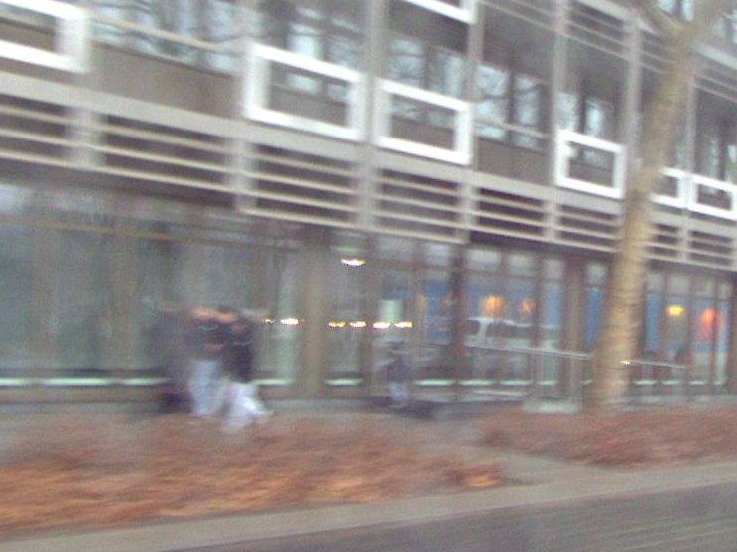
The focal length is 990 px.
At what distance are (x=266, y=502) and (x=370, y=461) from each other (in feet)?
4.92

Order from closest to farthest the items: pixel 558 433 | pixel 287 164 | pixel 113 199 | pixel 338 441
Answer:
1. pixel 338 441
2. pixel 558 433
3. pixel 113 199
4. pixel 287 164

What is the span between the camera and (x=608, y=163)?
22851 mm

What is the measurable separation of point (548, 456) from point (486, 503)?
3647mm

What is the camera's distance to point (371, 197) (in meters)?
16.6

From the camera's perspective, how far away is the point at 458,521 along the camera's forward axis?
823cm

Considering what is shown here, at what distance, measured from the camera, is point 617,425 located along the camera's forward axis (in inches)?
499

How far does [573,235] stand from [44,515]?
1528cm

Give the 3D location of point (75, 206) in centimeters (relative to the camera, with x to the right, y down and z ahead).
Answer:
(-445, -100, 1513)

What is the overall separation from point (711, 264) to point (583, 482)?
1732 cm

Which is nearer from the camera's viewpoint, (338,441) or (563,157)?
(338,441)

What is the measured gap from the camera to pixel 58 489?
768 cm

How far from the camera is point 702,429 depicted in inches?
516

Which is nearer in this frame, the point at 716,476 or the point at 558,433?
the point at 716,476

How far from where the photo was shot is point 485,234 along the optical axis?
20.1 meters

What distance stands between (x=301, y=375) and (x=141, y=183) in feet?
14.1

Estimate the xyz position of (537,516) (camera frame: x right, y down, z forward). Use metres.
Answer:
(1.51, 2.08, 8.73)

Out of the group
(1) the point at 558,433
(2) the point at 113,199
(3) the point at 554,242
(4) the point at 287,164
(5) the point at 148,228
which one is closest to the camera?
(1) the point at 558,433

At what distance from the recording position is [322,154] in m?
17.3

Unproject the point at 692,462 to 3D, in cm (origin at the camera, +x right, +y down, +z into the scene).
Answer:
(408, 226, 1233)

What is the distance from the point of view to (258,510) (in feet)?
26.5

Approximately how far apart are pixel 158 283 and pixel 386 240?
24.5ft
